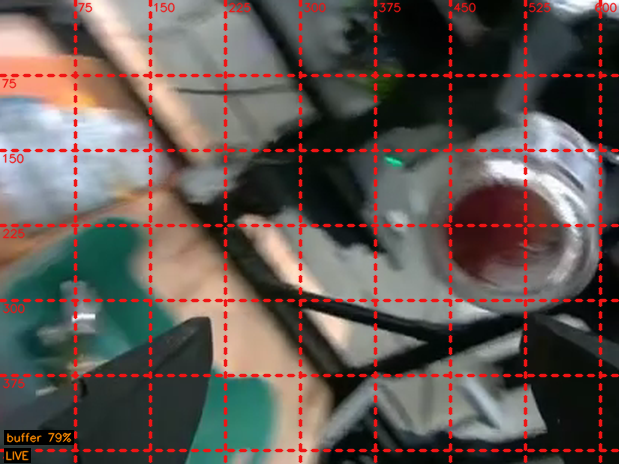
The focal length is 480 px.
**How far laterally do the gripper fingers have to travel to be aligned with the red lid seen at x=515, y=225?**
right 36 mm

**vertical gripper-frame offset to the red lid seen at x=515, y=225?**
up 22 mm

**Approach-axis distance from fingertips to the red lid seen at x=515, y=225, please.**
15 mm

